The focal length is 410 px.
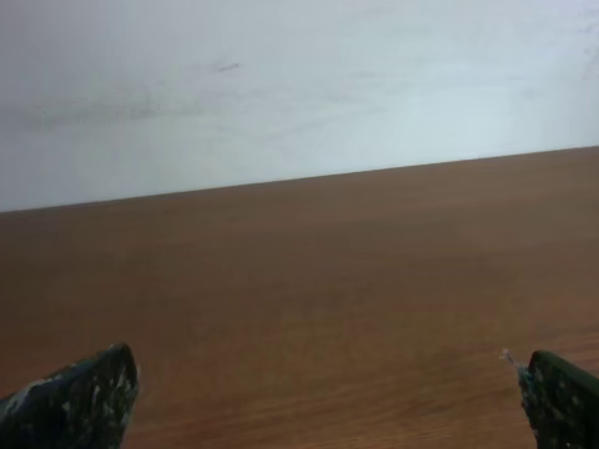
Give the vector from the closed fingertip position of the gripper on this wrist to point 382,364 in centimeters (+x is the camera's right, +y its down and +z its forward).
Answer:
(5.5, 7.3, 20.9)

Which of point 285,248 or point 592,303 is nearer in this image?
point 592,303

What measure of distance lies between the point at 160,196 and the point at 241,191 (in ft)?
0.399

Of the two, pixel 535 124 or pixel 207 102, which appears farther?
pixel 535 124

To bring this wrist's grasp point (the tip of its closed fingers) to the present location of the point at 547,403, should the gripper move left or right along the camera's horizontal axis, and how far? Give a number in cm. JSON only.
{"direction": "right", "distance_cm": 4.5}

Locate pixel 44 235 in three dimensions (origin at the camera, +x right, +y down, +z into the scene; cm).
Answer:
(-32.6, 1.4, 55.1)

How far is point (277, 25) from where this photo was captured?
0.526 metres

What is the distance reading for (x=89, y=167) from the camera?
0.606 metres

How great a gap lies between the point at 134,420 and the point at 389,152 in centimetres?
48.5

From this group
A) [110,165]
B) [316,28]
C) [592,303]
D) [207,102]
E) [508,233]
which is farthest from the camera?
[110,165]

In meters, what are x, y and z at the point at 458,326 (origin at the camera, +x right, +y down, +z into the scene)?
(0.133, 0.085, 0.328)

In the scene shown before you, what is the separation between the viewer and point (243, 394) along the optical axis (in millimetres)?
297

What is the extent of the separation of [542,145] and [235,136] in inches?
19.33

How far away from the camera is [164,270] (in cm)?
44.8

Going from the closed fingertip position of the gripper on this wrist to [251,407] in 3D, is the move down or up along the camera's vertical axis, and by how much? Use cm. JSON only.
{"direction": "down", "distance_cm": 9.4}

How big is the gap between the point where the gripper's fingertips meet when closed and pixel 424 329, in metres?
0.258

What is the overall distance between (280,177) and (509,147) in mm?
374

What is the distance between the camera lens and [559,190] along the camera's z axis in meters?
0.513

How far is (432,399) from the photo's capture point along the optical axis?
27.1cm

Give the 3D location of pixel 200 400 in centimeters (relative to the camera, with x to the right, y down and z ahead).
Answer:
(-7.0, 12.6, 29.6)

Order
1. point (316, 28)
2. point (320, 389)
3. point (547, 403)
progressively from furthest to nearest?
point (316, 28)
point (320, 389)
point (547, 403)

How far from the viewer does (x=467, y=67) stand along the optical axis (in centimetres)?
56.2

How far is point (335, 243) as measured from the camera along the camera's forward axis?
1.506 ft

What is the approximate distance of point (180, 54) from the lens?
1.763ft

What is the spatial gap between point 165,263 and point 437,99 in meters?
0.436

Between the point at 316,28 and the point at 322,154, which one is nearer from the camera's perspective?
the point at 316,28

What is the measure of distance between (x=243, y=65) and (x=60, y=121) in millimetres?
257
